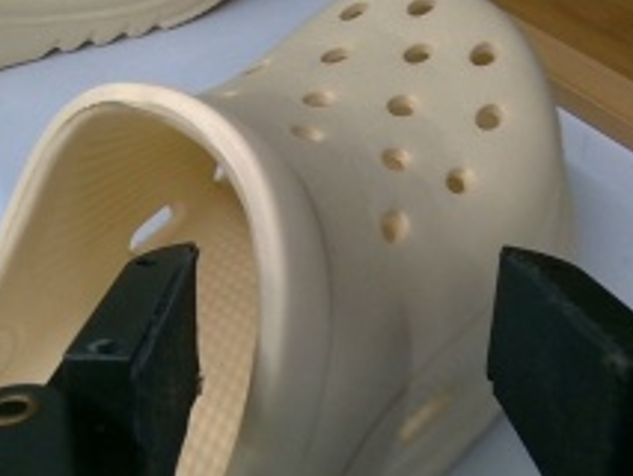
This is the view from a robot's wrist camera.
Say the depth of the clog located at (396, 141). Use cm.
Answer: Close to 15.0cm.
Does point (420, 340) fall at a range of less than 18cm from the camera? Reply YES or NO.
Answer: YES
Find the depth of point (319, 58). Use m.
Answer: 0.172m or so.
